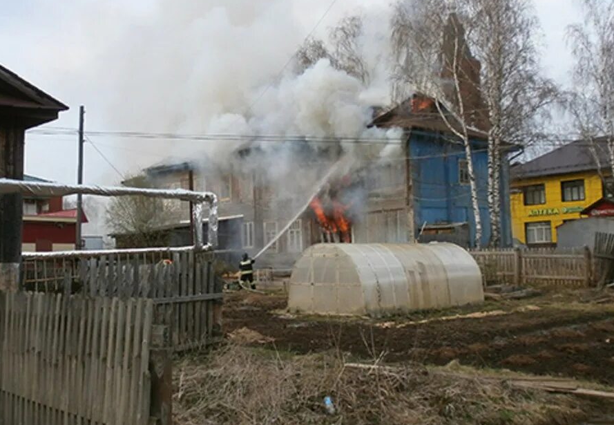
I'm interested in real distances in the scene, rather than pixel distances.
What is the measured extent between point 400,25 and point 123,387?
89.6 feet

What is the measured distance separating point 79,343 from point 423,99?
26.4 metres

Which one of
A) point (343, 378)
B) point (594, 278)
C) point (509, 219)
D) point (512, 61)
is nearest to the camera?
point (343, 378)

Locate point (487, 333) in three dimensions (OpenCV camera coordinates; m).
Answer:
(3.61, 2.42, 12.81)

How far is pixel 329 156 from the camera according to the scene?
31938 mm

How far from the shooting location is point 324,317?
16196 mm

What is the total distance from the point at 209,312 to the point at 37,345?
198 inches

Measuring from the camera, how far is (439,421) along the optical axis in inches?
251

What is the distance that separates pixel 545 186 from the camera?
1951 inches

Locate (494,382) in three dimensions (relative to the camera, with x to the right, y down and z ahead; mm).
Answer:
(2194, 1983, 7480)

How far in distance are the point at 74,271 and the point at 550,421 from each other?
255 inches

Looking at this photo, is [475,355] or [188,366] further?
[475,355]

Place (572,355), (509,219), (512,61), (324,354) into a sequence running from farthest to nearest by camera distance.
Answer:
(509,219) → (512,61) → (572,355) → (324,354)

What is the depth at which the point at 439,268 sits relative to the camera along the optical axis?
18.2 metres

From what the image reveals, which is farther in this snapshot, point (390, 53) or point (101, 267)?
point (390, 53)

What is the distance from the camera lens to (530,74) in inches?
1089

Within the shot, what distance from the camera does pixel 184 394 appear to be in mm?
6852

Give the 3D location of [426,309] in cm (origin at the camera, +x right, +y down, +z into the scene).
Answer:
(323, 261, 1733)

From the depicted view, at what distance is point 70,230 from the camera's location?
3830cm

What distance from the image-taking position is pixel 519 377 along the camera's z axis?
8.31 meters

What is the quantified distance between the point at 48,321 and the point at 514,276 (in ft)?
68.0

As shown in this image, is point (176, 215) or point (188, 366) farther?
point (176, 215)

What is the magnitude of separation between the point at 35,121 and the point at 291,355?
203 inches
